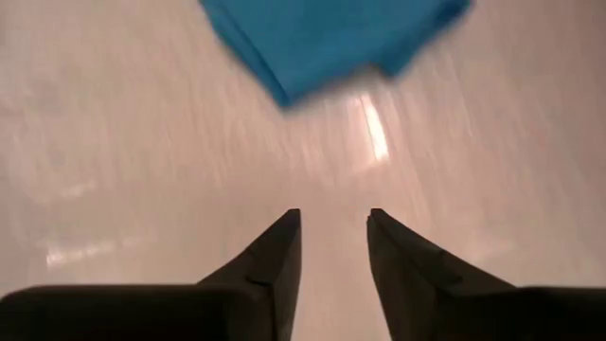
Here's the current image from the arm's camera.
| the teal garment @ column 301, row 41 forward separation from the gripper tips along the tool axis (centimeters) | 19 |
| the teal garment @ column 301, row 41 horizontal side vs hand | left |
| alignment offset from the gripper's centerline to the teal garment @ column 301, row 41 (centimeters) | left by 1 / up by 7 |
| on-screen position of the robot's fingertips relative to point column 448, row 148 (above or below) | below |
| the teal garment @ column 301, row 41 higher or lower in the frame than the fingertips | higher |
